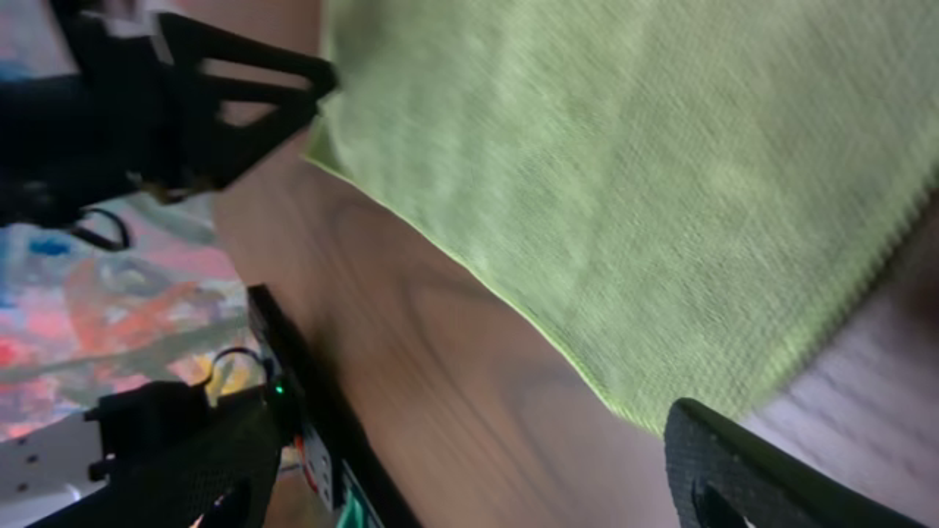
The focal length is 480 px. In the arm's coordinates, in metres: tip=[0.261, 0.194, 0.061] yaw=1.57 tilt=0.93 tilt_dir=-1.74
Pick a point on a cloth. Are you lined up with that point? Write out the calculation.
Cloth: pixel (656, 156)
Spot straight below the gripper: (677, 335)
Offset right in the image ≈ -0.013 m
Offset up in the image ≈ 0.050 m
Image right, in the arm's axes = (cos(yaw), sin(yaw)) = (cos(1.57), sin(1.57)) = (0.001, 1.000)
Image up, in the arm's axes = (-sin(yaw), cos(yaw)) = (-1.000, 0.001)
Move = offset right · image right + offset up · image up = -0.013 · (0.001, 1.000) + 0.050 · (-1.000, 0.001) = (-0.050, -0.013) m
New position = tip + move = (0.261, 0.194) + (-0.050, -0.013) = (0.211, 0.181) m
Distance to move = √((-0.050)² + (-0.013)²) = 0.052 m
Lined up (within 0.02 m)? 0.052 ≥ 0.02, so no
